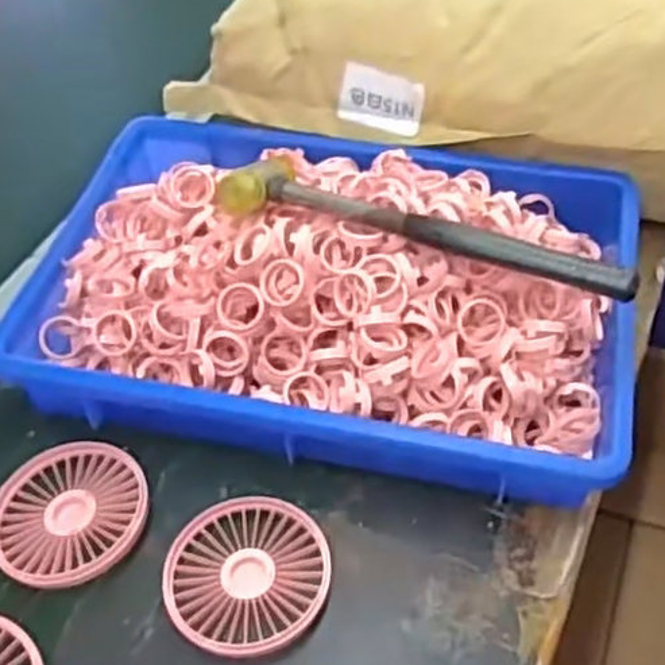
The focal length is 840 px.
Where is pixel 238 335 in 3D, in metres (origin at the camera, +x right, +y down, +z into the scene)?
(-0.054, 0.002, 0.482)

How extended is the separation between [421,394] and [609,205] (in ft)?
0.661

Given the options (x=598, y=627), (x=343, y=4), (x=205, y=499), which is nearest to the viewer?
(x=205, y=499)

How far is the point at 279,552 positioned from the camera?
0.457m

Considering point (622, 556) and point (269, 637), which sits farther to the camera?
point (622, 556)

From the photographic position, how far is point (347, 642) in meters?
0.435

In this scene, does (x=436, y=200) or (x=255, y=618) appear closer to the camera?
(x=255, y=618)

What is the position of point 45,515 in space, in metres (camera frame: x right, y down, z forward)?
(-0.162, 0.104, 0.476)

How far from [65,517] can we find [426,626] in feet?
0.689

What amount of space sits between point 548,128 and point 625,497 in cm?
46.8

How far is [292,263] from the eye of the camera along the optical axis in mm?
480

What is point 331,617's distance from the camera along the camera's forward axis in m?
0.443

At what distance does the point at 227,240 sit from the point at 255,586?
197 mm

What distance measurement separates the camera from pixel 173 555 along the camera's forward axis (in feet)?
1.496

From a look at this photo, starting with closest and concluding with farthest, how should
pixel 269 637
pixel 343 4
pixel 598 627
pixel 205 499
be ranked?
pixel 269 637
pixel 205 499
pixel 343 4
pixel 598 627

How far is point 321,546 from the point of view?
0.455 m

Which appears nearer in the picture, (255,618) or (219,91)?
(255,618)

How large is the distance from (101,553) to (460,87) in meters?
0.375

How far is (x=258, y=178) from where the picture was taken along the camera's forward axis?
0.493 metres

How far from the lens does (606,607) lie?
2.647 ft

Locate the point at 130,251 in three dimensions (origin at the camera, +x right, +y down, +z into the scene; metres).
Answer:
(-0.123, -0.049, 0.521)

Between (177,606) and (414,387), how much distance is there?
0.174 metres

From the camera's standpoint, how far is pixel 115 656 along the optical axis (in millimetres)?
430
